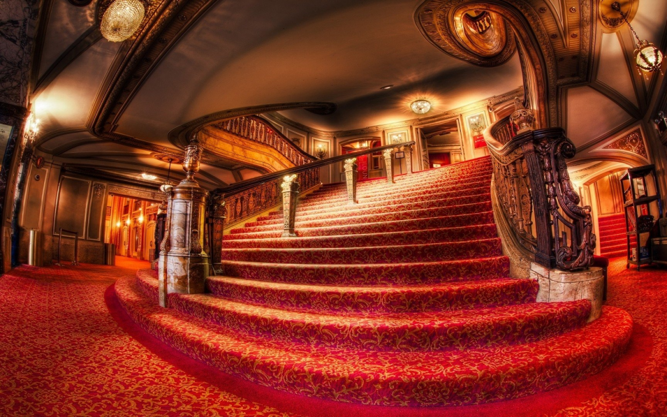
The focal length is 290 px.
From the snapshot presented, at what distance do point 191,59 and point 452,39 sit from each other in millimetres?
6220

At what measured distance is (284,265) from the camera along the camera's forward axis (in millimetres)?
2783

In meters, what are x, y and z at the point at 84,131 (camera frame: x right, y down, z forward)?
(-5.26, -1.63, 6.13)

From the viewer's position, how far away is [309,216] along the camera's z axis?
17.8 feet

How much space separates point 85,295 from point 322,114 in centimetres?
958

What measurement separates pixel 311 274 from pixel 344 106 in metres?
9.55

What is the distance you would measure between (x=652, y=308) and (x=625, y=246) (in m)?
8.65

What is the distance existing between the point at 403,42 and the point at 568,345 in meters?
7.66

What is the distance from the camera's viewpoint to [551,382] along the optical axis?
1.34 metres

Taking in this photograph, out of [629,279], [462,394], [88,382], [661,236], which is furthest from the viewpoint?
[661,236]

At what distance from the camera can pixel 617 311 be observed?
2.04m

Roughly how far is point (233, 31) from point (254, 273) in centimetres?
386

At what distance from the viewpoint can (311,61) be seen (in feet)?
21.9

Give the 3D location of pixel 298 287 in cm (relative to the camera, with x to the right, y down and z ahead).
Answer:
(-28, 62, 230)

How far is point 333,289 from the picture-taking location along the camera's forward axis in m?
2.11

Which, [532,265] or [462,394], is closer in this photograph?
[462,394]

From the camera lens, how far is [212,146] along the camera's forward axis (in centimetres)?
716

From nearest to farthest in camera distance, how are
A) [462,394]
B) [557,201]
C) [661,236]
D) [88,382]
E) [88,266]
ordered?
[462,394] → [88,382] → [557,201] → [661,236] → [88,266]

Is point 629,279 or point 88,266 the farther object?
point 88,266

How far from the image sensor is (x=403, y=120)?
12.0 m

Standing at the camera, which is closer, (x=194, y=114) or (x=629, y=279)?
(x=629, y=279)

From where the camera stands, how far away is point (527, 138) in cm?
223

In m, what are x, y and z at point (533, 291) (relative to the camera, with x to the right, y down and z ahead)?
(1.39, 0.57, 2.01)
